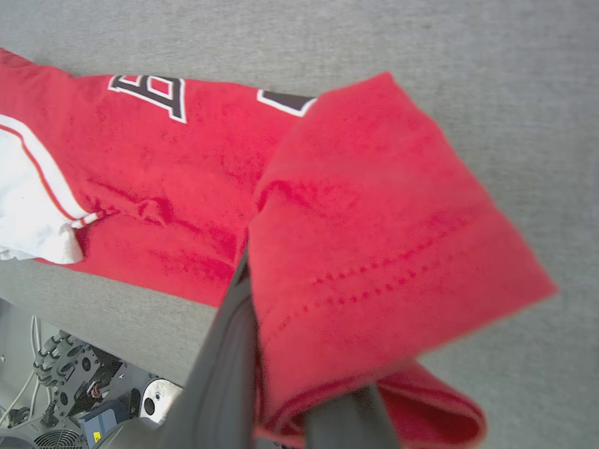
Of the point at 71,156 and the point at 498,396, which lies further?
the point at 71,156

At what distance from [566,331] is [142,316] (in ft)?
0.77

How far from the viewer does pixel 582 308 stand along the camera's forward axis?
0.429ft

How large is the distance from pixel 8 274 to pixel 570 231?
1.323 feet

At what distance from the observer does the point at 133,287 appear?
207mm

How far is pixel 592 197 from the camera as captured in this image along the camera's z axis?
0.13 metres

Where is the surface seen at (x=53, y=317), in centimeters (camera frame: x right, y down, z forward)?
(-21.0, 8.0, 24.1)

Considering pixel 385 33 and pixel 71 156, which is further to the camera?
pixel 71 156

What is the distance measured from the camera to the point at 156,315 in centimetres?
20.3

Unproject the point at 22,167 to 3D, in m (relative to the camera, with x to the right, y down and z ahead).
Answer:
(-0.218, -0.045, 0.216)

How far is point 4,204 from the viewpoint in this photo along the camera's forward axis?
0.732 ft

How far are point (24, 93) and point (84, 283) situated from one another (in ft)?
0.52

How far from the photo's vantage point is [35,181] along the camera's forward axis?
21.1cm

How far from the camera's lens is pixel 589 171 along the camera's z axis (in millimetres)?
127

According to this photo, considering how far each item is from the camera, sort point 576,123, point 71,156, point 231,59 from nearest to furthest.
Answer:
point 576,123 → point 231,59 → point 71,156

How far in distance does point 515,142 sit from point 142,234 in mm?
210

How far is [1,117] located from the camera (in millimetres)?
219

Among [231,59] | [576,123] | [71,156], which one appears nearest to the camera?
[576,123]

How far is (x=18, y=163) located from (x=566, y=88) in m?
0.34

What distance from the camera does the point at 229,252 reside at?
6.99 inches

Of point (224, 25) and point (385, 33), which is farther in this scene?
point (224, 25)

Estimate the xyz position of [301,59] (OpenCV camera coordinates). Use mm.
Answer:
(1, -87, 159)

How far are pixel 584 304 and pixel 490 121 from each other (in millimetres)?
85
